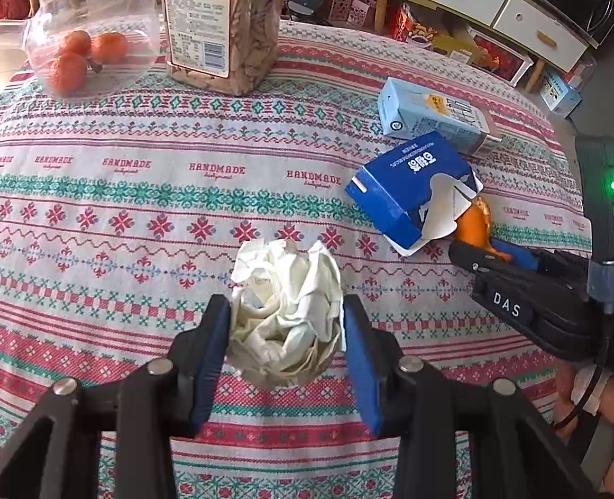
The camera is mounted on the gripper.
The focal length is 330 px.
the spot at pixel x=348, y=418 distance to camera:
0.177 m.
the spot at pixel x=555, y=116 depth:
1.077 m.
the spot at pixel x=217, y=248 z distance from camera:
0.201 m.
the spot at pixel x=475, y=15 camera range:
0.785 m.
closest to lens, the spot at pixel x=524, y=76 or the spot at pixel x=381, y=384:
The spot at pixel x=381, y=384.
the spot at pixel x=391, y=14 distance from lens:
0.873 m.
